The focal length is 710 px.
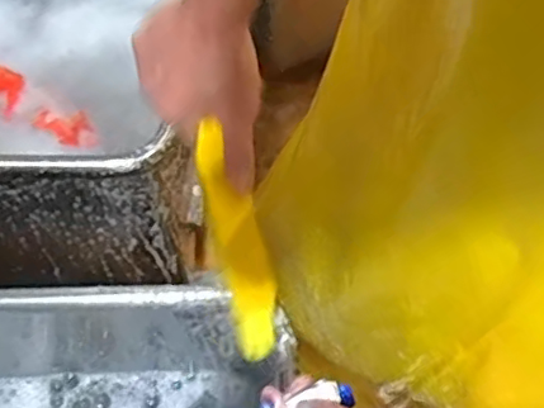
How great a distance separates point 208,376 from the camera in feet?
2.991

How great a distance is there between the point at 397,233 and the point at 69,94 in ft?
3.294

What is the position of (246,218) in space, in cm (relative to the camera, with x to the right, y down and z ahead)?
(-2.0, 1.2, 56.6)

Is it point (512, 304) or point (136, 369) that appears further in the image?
point (136, 369)

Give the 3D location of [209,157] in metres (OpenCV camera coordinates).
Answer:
(-0.050, -0.037, 0.574)

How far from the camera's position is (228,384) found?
0.907 metres

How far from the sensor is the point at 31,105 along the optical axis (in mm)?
1249

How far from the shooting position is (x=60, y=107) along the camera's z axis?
124.4 centimetres

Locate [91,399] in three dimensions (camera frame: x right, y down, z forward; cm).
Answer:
(-22.7, 24.8, 90.3)

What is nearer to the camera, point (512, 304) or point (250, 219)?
point (512, 304)

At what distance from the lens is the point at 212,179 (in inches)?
22.55

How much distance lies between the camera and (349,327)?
490 millimetres

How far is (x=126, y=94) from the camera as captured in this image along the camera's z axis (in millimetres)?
1252

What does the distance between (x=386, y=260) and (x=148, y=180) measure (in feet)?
1.398

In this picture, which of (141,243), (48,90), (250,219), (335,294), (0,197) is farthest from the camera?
(48,90)

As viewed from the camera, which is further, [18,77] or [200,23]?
[18,77]

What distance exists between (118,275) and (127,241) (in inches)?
4.70

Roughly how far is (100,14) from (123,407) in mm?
774

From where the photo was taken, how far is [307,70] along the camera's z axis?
1351 millimetres

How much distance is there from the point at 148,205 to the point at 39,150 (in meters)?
0.453

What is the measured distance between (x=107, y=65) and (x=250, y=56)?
31.40 inches

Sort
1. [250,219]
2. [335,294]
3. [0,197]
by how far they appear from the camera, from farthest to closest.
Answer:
[0,197] > [250,219] > [335,294]

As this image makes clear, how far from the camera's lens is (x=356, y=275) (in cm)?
45.4
